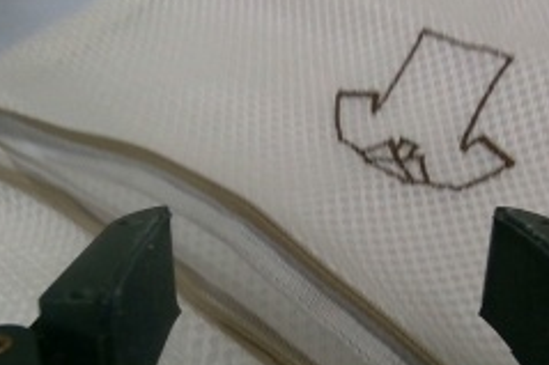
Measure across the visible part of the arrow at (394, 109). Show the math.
Real size ≈ 5.0 cm
Endpoints: (334, 109), (483, 109)
Apparent size = 483 − 334 = 149 px
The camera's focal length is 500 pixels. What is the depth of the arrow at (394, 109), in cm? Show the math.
Depth = focal length × real size / apparent size = 500 × 5.0 / 149 = 16.8 cm
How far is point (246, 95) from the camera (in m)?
0.180
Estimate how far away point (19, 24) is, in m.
0.212
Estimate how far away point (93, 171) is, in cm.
16.4
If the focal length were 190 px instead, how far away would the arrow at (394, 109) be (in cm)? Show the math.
Depth = focal length × real size / apparent size = 190 × 5.0 / 149 = 6.4 cm
